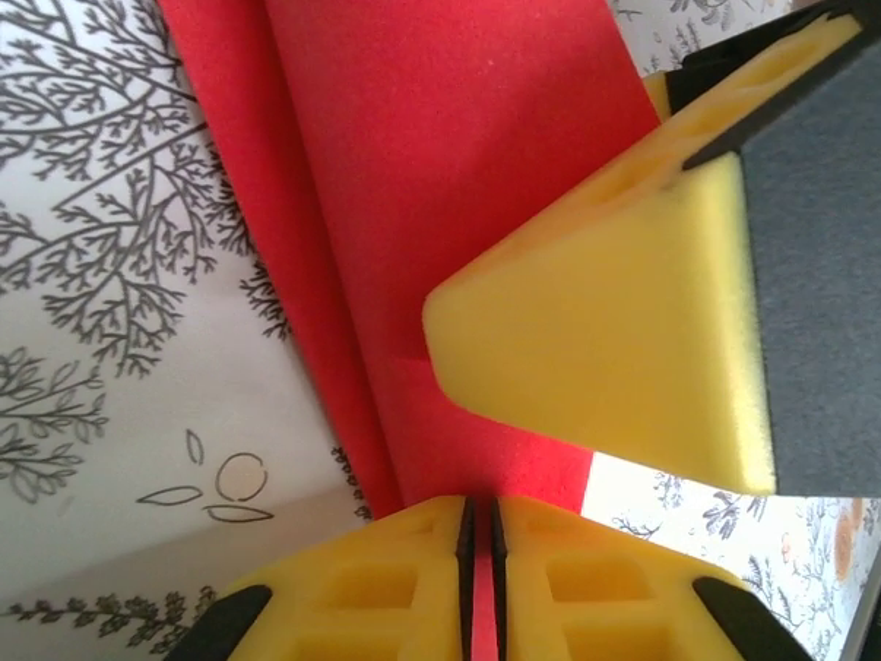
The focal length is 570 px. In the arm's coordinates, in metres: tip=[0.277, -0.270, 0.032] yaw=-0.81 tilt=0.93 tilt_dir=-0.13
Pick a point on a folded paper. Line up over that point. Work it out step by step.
Folded paper: pixel (439, 136)
Spot straight below the gripper: (415, 501)
Offset right in the picture ≈ -0.018 m (measured parallel to the ground, though from here the point appears right of the landing spot)
Offset up in the picture ≈ 0.056 m
Picture right, in the arm's axes = (cos(yaw), sin(yaw)) = (cos(-0.81), sin(-0.81)) = (0.689, -0.724)
Picture up, in the arm's axes = (-sin(yaw), cos(yaw)) = (0.724, 0.689)
Move = offset right * picture right + offset up * picture up = -0.018 * (0.689, -0.724) + 0.056 * (0.724, 0.689) = (0.028, 0.052) m
Target = tip + move = (0.277, -0.270) + (0.028, 0.052) = (0.305, -0.218) m
Length of the move = sqrt(0.028^2 + 0.052^2) = 0.059 m
Lined up to begin with (within 0.02 m)? 0.059 >= 0.02, so no
